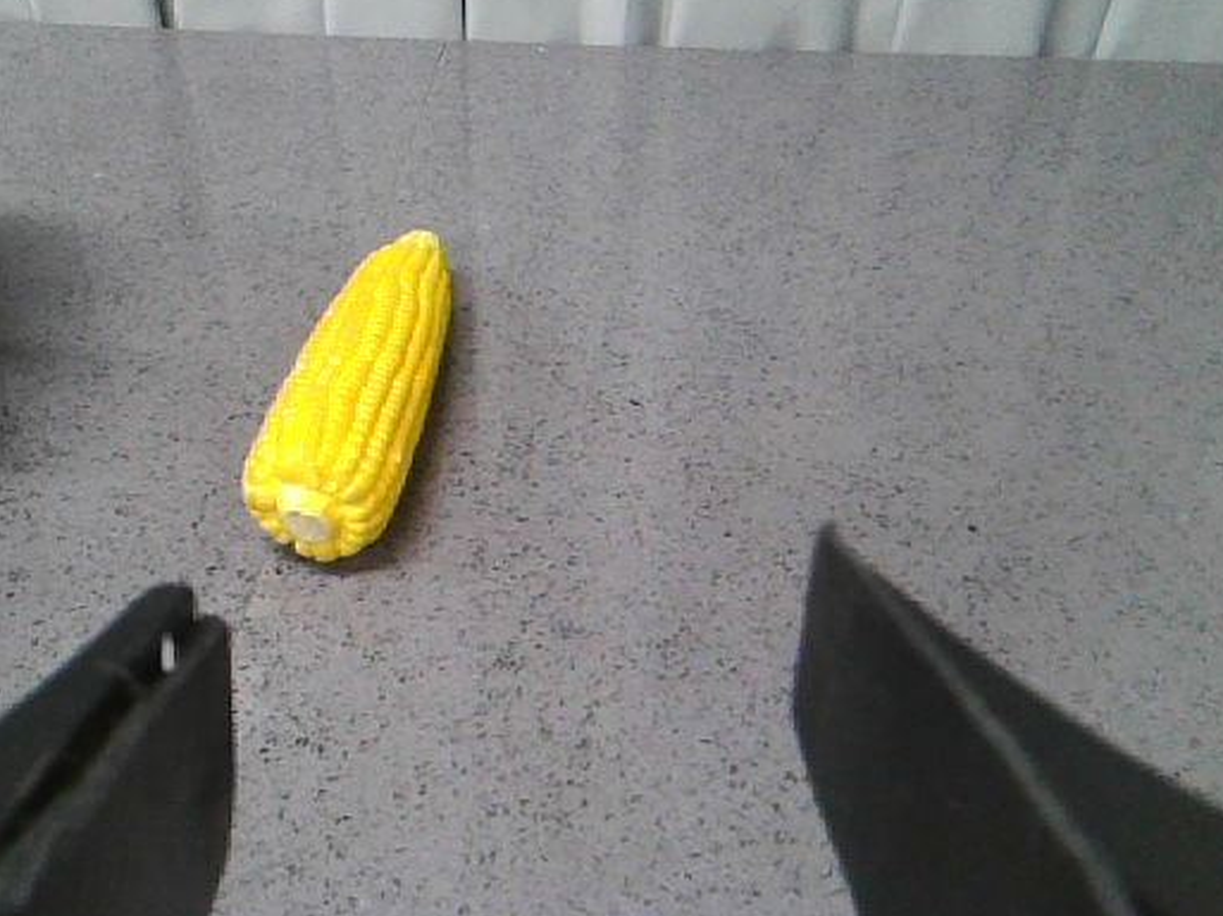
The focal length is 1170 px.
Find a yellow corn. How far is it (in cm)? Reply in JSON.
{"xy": [325, 473], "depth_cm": 36.5}
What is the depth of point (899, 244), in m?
0.551
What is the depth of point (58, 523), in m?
0.407
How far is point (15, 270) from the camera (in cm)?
53.9
